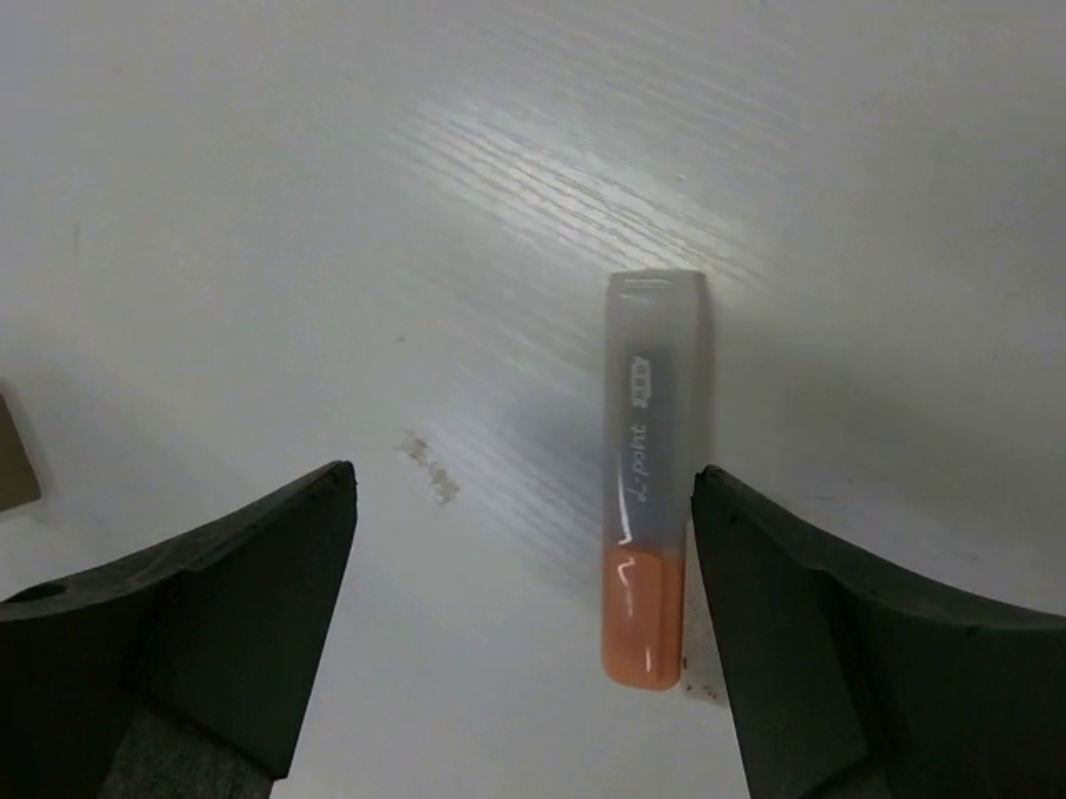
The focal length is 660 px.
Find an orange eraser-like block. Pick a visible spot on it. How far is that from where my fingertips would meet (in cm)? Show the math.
Where the fingertips would meet: at (521, 479), depth ≈ 14.9 cm
Orange eraser-like block: at (647, 516), depth ≈ 17.7 cm
Forward = object depth - fingertip depth = 17.7 - 14.9 = 2.8 cm
Right of the fingertips ≈ 3.3 cm
Down from the fingertips ≈ 1.4 cm
Distance = √(forward² + right² + down²) = √(2.8² + 3.3² + 1.4²) = 4.5 cm
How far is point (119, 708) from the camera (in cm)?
6.9
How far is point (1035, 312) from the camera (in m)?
0.14
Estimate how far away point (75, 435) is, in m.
0.28
